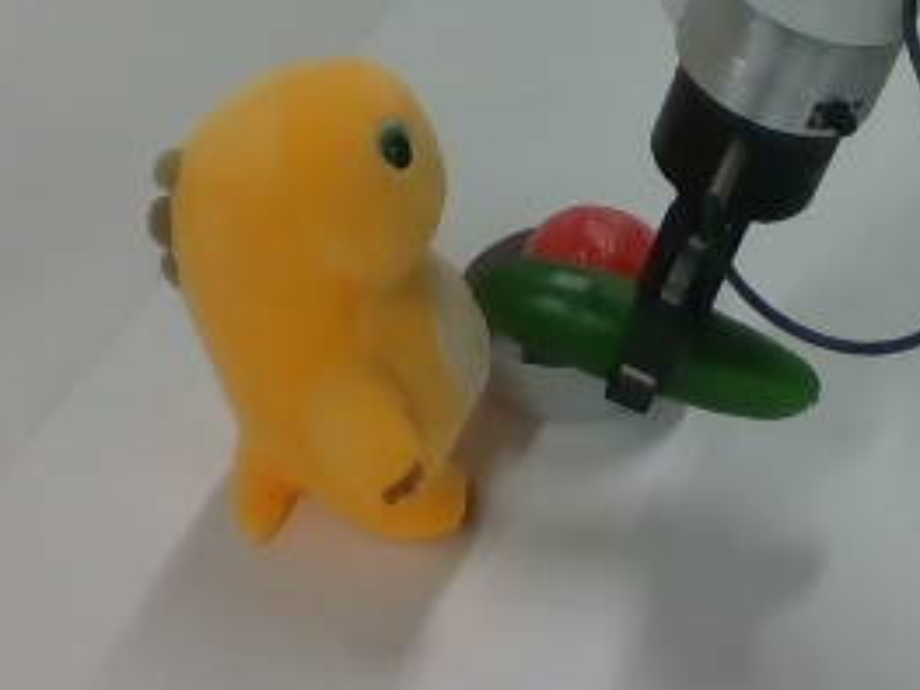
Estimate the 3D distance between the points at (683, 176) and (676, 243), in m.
0.030
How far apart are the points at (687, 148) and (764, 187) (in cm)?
3.5
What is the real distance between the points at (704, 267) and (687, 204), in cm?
2.9
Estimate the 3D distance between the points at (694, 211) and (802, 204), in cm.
4.6
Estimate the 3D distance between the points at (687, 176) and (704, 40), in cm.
6.5
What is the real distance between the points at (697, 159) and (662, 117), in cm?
2.9
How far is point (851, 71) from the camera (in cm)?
82.3
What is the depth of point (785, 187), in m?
0.869
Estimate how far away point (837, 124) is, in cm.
83.3
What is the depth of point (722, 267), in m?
0.909
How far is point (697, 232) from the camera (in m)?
0.883
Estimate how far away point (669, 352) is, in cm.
89.3
